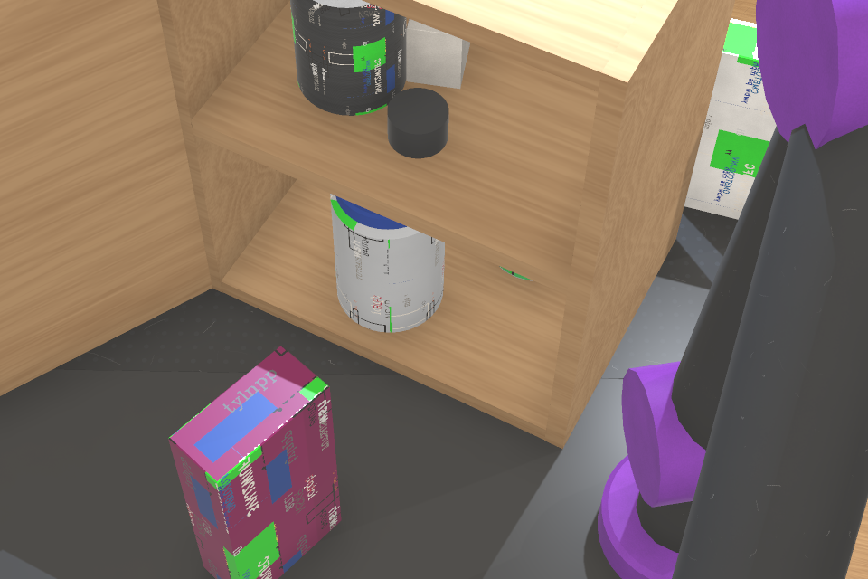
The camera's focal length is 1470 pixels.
Seen from the camera, the spot at pixel (x=152, y=370) lies at a depth of 1110 millimetres.
From where the picture was taken, the box at (x=260, y=470) is about 888 millimetres away.
The straight-line distance between the spot at pixel (x=152, y=370) and the box at (x=260, y=470) is 252 millimetres.
When the spot at pixel (x=706, y=550) and the cylinder at (x=418, y=123) are compared by camera distance, the farther is the cylinder at (x=418, y=123).
Along the camera's viewing axis, the spot at pixel (x=33, y=348) is 1074 millimetres out.
The photo places the spot at pixel (x=766, y=113) at a depth of 1093 millimetres.
The cylinder at (x=418, y=123) and the spot at pixel (x=33, y=348) sit about 342 millimetres from each other.
